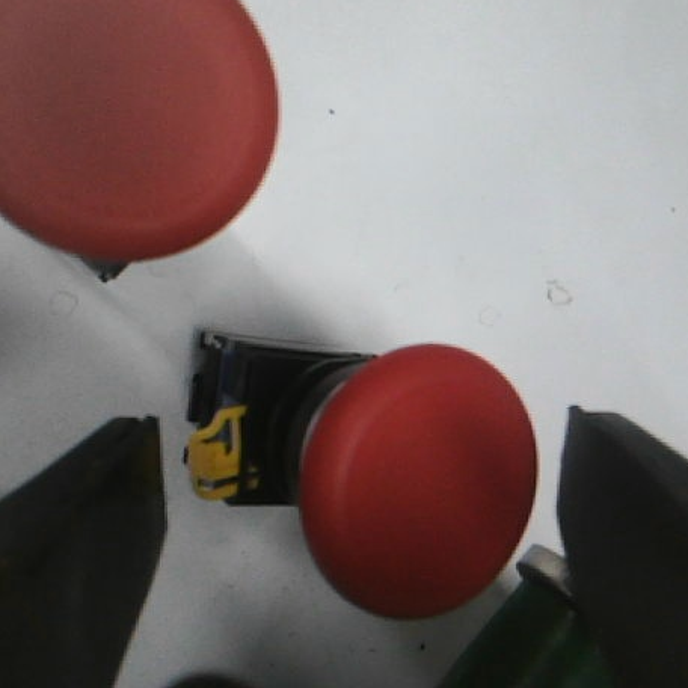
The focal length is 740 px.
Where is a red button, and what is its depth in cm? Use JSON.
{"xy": [418, 473], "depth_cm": 10.3}
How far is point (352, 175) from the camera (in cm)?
18.0
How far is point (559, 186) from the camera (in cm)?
20.5
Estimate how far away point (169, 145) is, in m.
0.088
